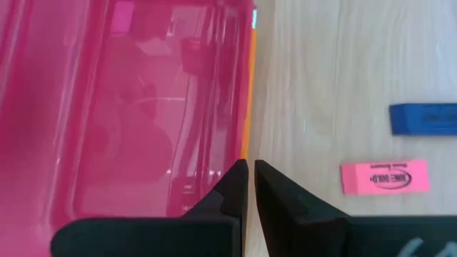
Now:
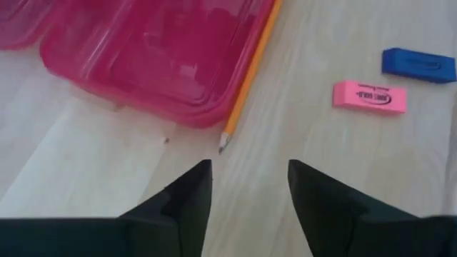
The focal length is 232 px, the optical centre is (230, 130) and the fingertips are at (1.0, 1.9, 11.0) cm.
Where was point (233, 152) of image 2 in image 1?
out of view
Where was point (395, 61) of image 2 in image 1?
[407, 123]
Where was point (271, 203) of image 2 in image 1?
out of view
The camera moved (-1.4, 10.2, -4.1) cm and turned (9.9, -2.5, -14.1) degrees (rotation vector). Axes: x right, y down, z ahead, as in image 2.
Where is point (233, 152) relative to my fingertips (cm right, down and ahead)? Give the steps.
Match in image 1: out of view, so can't triangulate
Depth by eye ≈ 16.5 cm
Right of the camera = (x − centre x) × depth ÷ focal length = (233 − 230) × 16.5 ÷ 232 = 0.2 cm
Down from the camera = (y − centre y) × depth ÷ focal length = (152 − 130) × 16.5 ÷ 232 = 1.6 cm
Offset = (right, down, depth) − fingertips = (0.2, 1.6, 16.5) − (1.0, 1.9, 11.0) = (-0.8, -0.3, 5.5) cm
Would closing now pinch that exact spot? no
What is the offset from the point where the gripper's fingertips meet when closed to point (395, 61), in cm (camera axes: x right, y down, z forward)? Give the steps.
Match in image 1: (407, 123)
Lens distortion: small
With the camera's turn undone = (407, 123) rotated by (-9.9, 2.5, 14.1) degrees = (420, 211)
Disparity in y = 211 − 61 = 150 px
Pixels from centre = 211 − 130 = 81 px
Depth = (focal length × move down − pixels from centre × move ahead) ÷ disparity = (232 × 10.2 − 81 × (-4.1)) ÷ 150 = (2366.4 − (-332.1)) ÷ 150 = 2698.5 ÷ 150 = 18.0 cm
Right of the camera ≈ 13.0 cm
Down from the camera ≈ -5.4 cm
Offset = (right, down, depth) − fingertips = (13.0, -5.4, 18.0) − (1.0, 1.9, 11.0) = (12.0, -7.3, 7.0) cm
Would closing now pinch that exact spot? no
